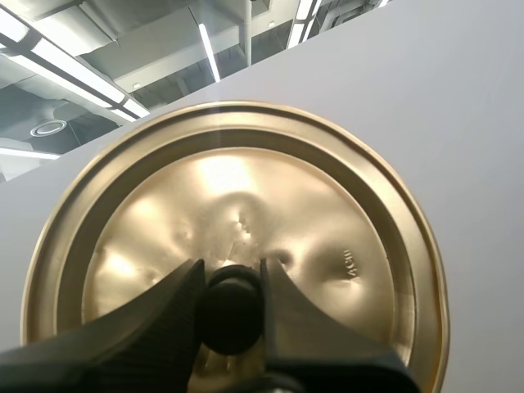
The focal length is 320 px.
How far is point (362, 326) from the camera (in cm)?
13.2
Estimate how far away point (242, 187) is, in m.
0.144
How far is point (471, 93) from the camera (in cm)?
30.4
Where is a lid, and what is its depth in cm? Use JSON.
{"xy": [224, 183], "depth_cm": 14.4}
